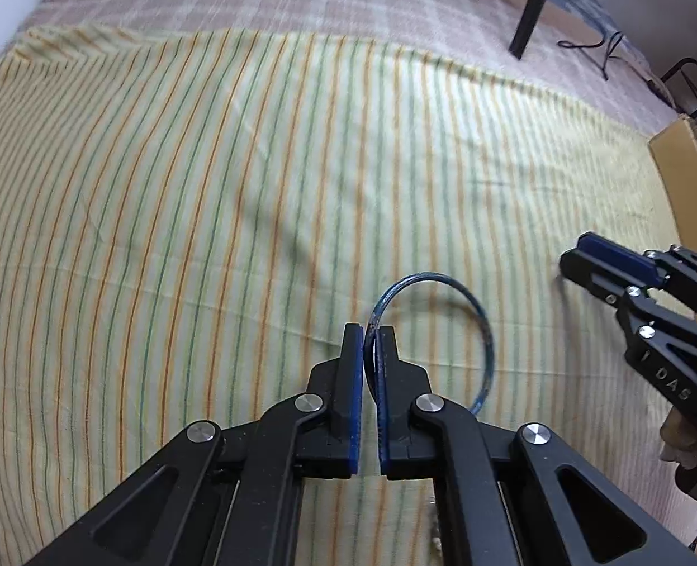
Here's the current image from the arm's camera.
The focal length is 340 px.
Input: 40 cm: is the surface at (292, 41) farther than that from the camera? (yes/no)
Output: No.
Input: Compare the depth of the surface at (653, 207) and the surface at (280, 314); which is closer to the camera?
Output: Looks like the surface at (280, 314).
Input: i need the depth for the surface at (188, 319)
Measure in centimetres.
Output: Somewhere near 12.8 cm.
